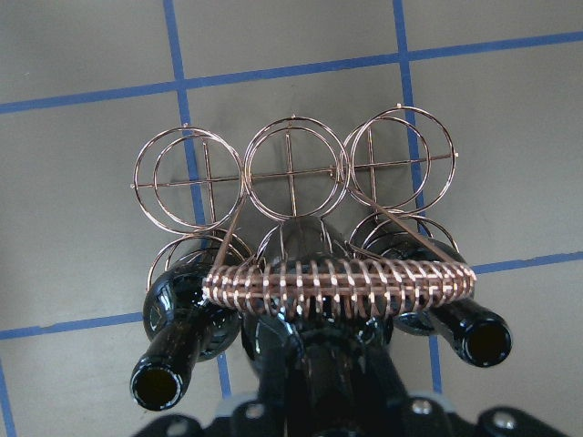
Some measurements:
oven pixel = not in the image
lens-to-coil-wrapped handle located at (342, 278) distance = 5 inches
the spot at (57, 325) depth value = 18 inches
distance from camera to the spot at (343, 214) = 18 inches
